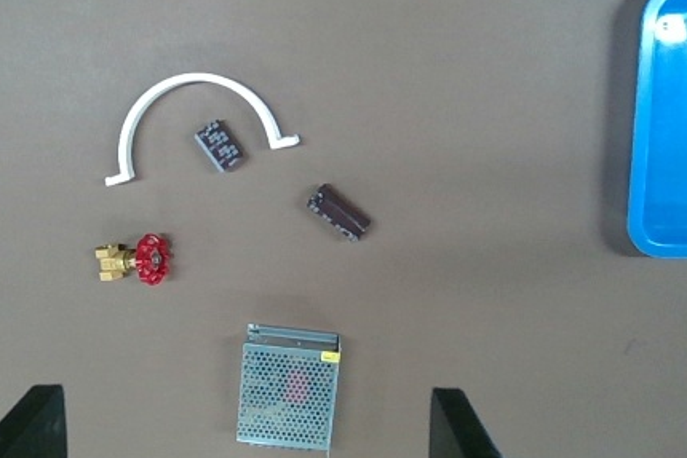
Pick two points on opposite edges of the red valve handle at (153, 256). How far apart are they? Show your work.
Real size ≈ 5.0 cm
Endpoints: (153, 235), (153, 284)
Size in the image = 284 − 235 = 49 px
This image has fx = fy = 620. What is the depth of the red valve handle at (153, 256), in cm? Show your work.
Distance = focal length × real size / size in the image = 620 × 5.0 / 49 = 63.3 cm
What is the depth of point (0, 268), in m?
0.671
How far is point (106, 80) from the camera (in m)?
0.636
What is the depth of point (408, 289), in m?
0.652
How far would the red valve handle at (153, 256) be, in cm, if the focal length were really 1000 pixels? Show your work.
Distance = focal length × real size / size in the image = 1000 × 5.0 / 49 = 102.0 cm
